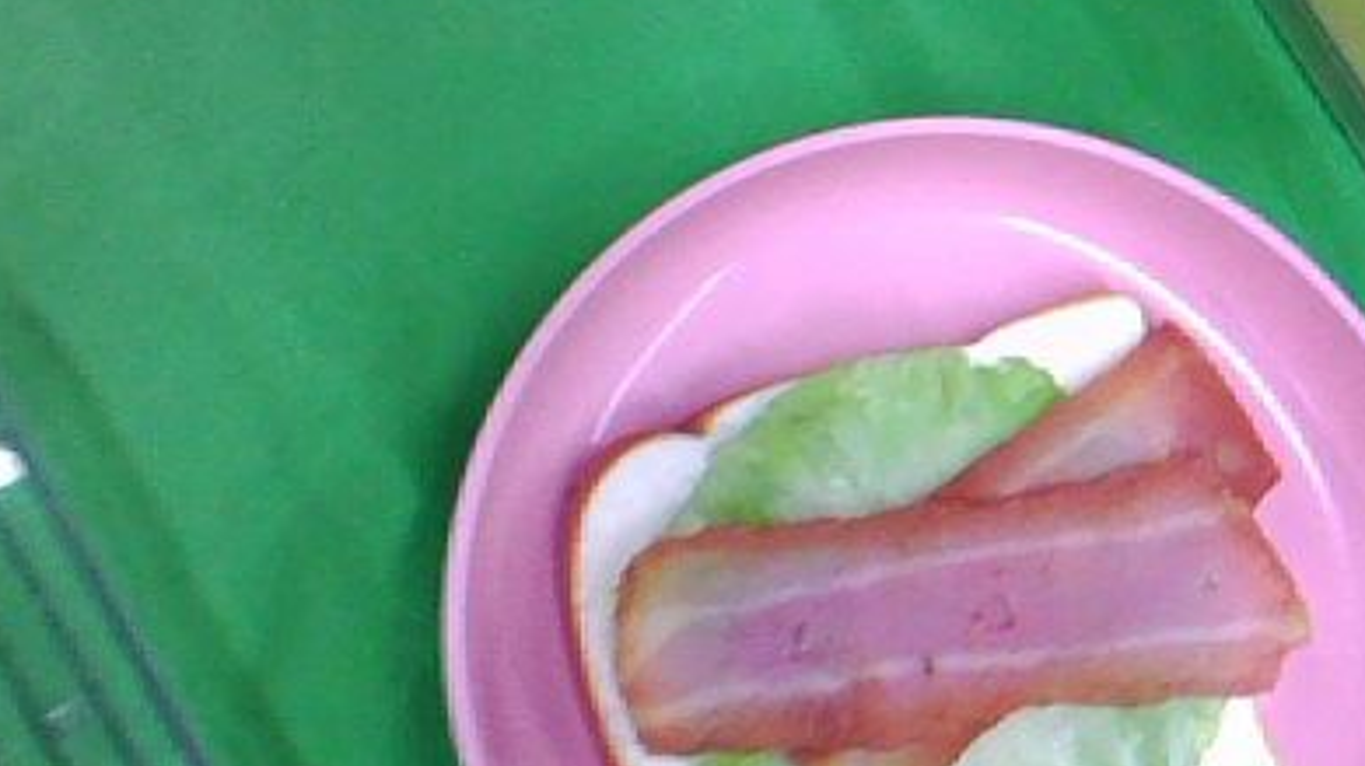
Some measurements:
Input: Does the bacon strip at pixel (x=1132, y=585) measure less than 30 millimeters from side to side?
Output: no
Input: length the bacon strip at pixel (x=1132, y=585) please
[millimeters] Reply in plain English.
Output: 132 millimeters.
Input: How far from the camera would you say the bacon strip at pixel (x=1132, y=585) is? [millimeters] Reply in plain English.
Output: The camera is 338 millimeters from the bacon strip at pixel (x=1132, y=585).
